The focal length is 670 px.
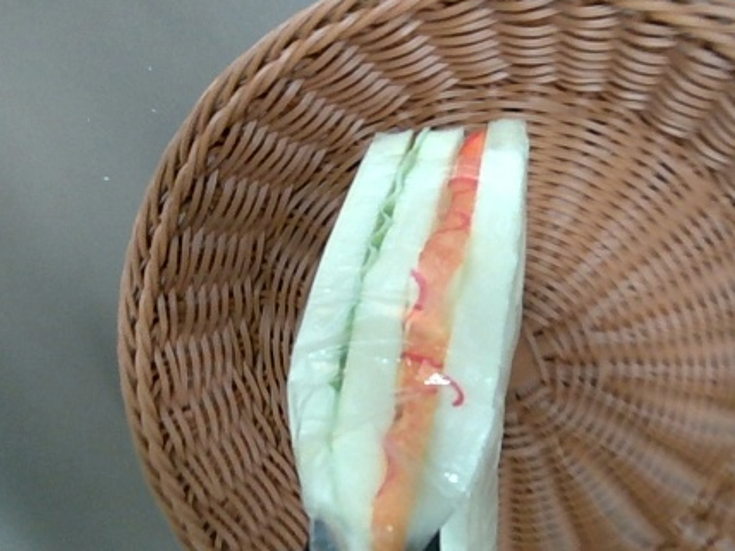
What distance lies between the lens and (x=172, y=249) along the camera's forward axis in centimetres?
26.0

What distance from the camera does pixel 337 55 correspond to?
238 millimetres

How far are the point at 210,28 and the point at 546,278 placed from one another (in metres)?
0.175

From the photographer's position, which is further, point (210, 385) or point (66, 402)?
point (66, 402)

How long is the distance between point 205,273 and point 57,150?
0.101 m

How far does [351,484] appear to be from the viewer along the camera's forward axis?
13.5 cm

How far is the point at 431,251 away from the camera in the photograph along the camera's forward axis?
169mm

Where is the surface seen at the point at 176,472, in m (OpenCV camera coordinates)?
(-0.076, 0.080, 0.272)

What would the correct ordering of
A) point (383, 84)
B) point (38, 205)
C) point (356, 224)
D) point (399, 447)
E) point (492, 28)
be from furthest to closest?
point (38, 205) → point (383, 84) → point (492, 28) → point (356, 224) → point (399, 447)

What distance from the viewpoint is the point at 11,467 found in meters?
0.353

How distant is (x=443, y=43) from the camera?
0.779ft

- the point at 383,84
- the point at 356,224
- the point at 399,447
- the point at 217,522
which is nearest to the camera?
the point at 399,447

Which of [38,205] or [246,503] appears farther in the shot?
[38,205]

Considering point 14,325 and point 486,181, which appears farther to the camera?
point 14,325

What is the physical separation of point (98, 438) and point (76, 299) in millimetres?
70

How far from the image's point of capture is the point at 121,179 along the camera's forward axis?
1.027 ft

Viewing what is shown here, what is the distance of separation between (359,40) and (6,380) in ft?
0.809

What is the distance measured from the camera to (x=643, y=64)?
0.734 feet

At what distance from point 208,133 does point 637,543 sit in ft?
0.784

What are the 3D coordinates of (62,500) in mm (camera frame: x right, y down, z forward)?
(-155, 115, 350)

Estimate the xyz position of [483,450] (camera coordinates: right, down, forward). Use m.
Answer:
(0.025, 0.038, 0.140)

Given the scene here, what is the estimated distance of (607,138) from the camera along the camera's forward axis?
251mm

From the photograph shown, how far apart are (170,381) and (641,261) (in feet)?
0.634
